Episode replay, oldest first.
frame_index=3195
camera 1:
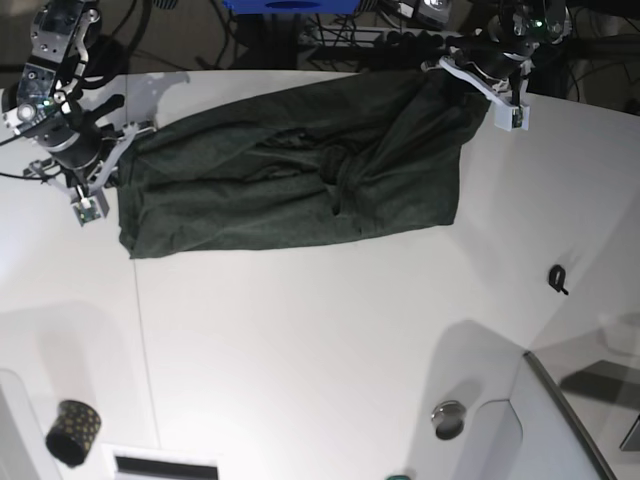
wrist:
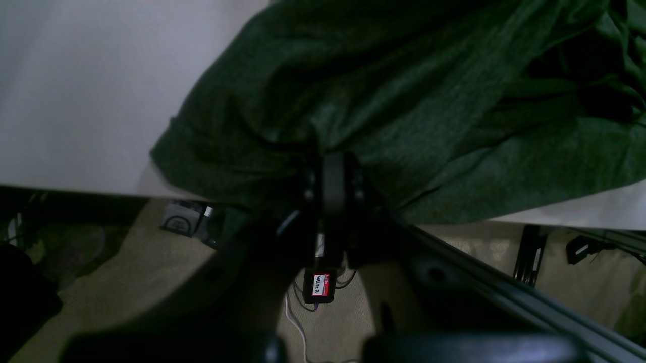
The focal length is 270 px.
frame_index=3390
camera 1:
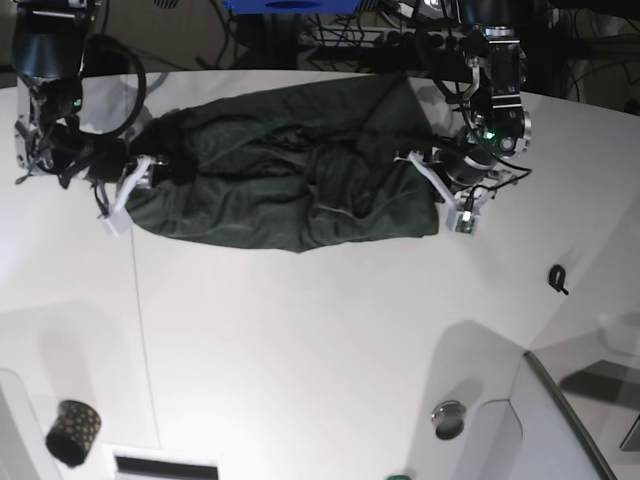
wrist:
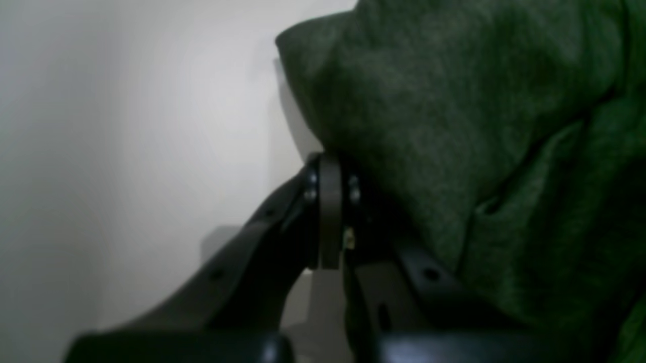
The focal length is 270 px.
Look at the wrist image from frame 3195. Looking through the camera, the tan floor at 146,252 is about 0.81 meters away.
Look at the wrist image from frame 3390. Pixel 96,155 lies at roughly 0.12 meters from the camera.
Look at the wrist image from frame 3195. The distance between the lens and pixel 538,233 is 1.14 meters.
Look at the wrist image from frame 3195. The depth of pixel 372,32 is 0.12 meters.
